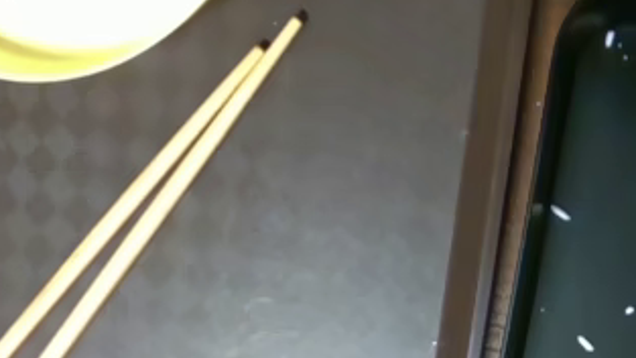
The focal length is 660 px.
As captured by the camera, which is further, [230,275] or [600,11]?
[230,275]

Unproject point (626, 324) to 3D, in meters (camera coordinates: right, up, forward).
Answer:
(0.102, -0.048, 0.211)

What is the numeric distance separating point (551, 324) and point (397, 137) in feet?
0.270

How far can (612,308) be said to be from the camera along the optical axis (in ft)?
0.694

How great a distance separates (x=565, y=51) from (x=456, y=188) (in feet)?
0.181

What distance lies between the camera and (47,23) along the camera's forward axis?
25.8 centimetres

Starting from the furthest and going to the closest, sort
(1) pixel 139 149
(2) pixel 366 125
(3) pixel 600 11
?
(1) pixel 139 149 → (2) pixel 366 125 → (3) pixel 600 11

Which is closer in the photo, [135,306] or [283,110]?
[283,110]

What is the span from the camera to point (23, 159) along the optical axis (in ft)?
0.878

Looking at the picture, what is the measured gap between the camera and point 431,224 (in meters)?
0.226

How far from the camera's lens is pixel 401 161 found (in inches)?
8.97

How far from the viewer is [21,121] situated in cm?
26.7

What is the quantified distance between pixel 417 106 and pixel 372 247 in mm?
51

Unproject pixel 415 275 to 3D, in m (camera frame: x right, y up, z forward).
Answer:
(0.034, -0.034, 0.229)

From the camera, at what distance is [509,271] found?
0.713ft

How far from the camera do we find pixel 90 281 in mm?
263

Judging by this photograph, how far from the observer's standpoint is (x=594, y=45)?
0.209 meters

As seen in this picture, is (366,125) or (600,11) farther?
(366,125)

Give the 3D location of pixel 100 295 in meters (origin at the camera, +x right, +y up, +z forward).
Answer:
(-0.086, -0.047, 0.262)

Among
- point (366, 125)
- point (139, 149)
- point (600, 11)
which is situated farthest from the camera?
point (139, 149)

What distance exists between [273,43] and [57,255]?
0.122 m

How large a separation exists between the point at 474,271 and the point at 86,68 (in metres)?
0.155

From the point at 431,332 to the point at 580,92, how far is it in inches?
3.71
